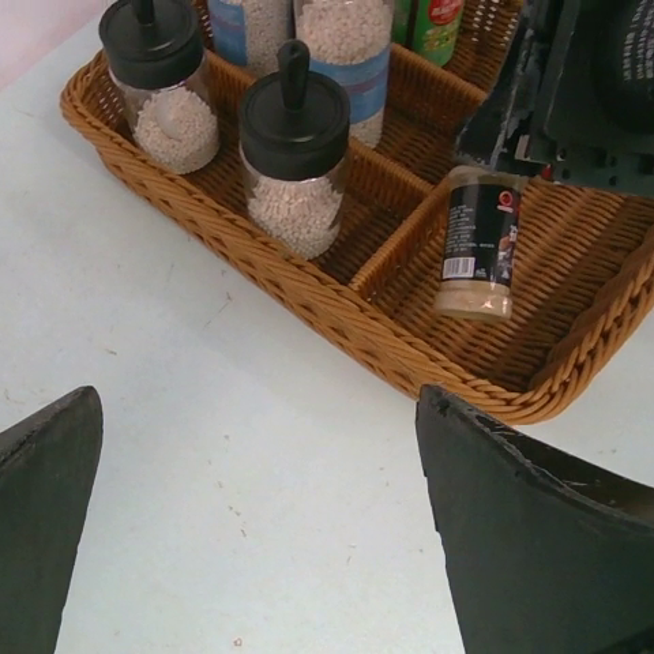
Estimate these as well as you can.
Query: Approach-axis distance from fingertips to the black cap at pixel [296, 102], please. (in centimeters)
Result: 20.5 centimeters from the fingertips.
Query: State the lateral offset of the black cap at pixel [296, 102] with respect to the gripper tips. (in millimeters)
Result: 19 millimeters right to line up with the black cap at pixel [296, 102].
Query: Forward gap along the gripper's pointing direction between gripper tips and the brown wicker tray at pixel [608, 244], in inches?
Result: Close to 8.1 inches.
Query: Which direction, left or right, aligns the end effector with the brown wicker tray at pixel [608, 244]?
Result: Right, as far as I can tell.
